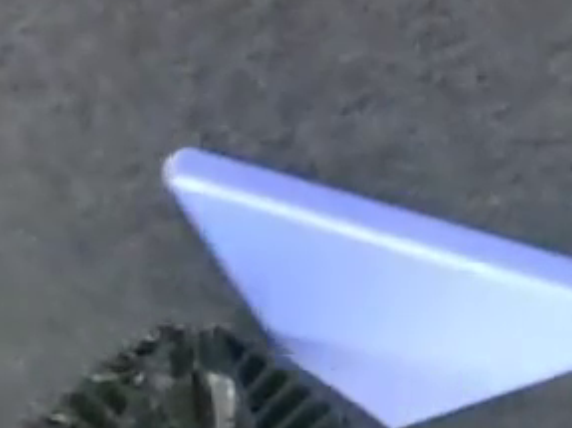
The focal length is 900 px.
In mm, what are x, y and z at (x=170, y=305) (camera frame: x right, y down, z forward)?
(-16, 13, 127)

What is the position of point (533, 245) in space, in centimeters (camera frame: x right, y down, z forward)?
(3.2, 0.4, 11.7)

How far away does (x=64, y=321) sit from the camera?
131 millimetres

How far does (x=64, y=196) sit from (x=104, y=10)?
0.026 m

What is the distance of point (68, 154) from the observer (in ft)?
0.388

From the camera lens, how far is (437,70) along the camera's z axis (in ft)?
0.355

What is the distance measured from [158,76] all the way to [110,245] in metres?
0.026

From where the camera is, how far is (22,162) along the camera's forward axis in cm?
12.0

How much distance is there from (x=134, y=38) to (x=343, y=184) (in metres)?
0.032

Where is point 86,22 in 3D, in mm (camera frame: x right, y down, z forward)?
(-24, -23, 110)

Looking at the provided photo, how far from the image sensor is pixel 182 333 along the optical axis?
125 millimetres

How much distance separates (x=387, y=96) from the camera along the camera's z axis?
0.110 metres

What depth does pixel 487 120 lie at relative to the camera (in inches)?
4.34

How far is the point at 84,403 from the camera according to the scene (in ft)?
0.353

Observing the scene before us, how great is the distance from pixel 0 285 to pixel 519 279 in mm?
72

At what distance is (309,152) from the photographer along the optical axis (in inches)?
4.51

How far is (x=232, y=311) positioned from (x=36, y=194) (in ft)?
0.103
